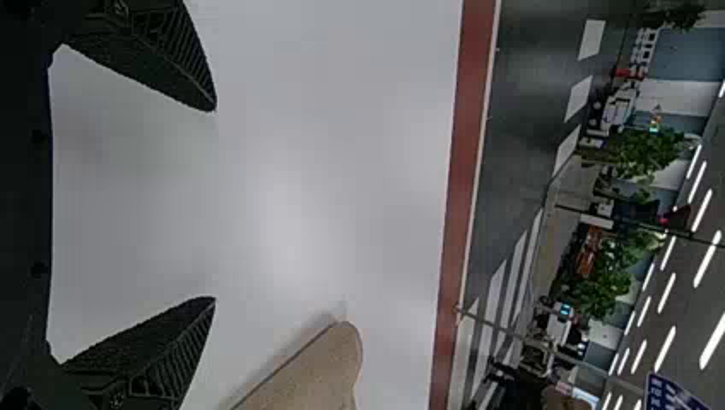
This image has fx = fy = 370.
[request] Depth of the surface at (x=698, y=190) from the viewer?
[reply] 9.14 m
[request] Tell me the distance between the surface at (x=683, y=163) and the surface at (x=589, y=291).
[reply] 5.82 m
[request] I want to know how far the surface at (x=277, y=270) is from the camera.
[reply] 0.33 m
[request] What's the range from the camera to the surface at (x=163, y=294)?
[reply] 0.25 m
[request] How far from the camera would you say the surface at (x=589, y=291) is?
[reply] 9.26 m
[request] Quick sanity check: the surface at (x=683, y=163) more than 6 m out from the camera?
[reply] yes
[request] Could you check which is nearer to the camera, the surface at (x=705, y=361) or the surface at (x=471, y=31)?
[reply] the surface at (x=471, y=31)
